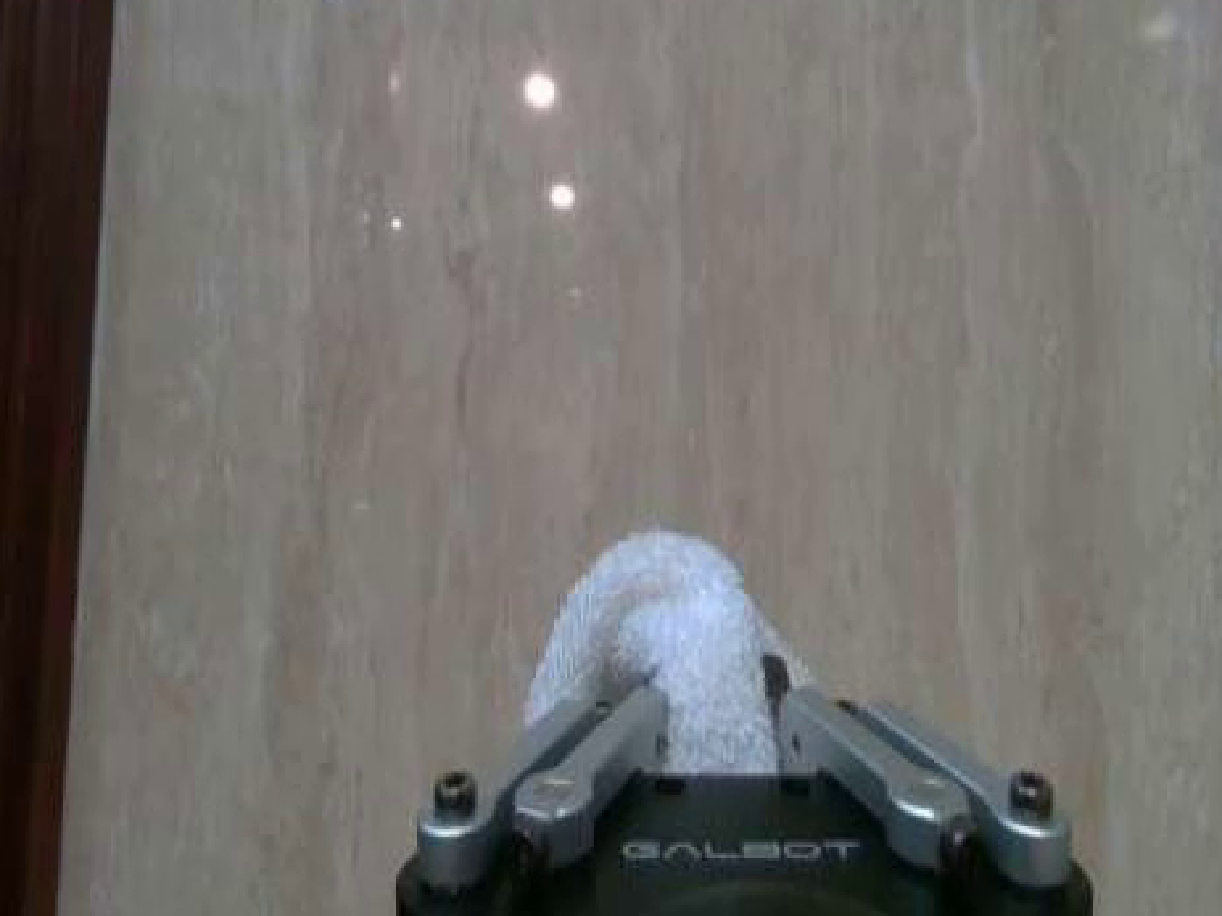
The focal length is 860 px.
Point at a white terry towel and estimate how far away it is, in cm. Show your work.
Position in the image: (663, 613)
Edge pixels: (563, 612), (764, 684)
Span in pixels = sqrt((764 - 563)^2 + (684 - 612)^2) = 214 px
Physical span ≈ 4.7 cm
Distance = focal length * physical span / span in pixels = 860 * 4.7 / 214 = 18.9 cm
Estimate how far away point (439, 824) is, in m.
0.125
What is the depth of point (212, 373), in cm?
37.8
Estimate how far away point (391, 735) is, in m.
0.368
